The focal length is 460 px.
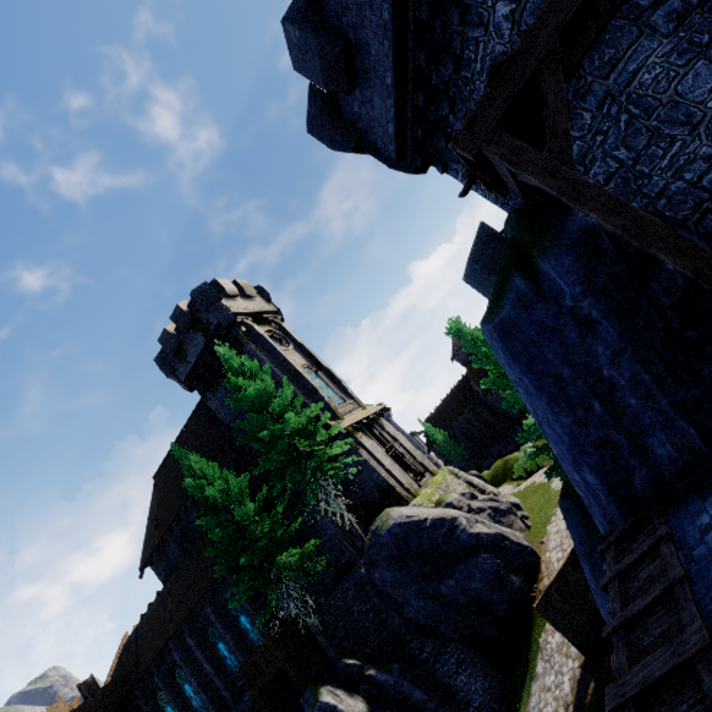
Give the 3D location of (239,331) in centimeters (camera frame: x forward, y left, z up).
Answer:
(3168, 821, 179)

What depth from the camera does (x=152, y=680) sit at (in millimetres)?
33979

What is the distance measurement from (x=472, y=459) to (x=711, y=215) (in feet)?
199

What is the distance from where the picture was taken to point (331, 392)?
32448mm

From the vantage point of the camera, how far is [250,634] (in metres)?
29.5

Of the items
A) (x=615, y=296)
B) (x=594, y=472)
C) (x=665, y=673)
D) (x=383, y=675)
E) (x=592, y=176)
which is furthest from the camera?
(x=383, y=675)

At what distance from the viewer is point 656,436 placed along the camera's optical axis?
6.57m

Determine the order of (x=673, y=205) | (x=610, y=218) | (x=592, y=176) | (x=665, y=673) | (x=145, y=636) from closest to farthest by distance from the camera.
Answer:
1. (x=665, y=673)
2. (x=610, y=218)
3. (x=673, y=205)
4. (x=592, y=176)
5. (x=145, y=636)

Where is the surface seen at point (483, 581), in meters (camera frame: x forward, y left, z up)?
(21.16, -5.41, -9.64)

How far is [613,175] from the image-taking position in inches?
330

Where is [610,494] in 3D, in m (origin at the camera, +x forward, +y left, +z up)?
(7.40, -3.81, -2.05)

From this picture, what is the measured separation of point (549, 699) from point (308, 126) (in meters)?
20.4

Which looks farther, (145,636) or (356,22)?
(145,636)

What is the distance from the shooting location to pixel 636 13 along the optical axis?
6.68 metres

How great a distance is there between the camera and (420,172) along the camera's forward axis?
12380 millimetres

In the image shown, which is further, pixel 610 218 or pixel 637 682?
pixel 610 218

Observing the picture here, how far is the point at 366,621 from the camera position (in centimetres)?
2486

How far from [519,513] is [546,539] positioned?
15.0 ft

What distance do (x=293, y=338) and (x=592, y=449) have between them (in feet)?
94.3

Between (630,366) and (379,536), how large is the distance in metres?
17.6

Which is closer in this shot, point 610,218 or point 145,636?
point 610,218

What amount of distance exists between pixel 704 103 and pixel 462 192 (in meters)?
3.35

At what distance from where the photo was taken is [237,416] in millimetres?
32092
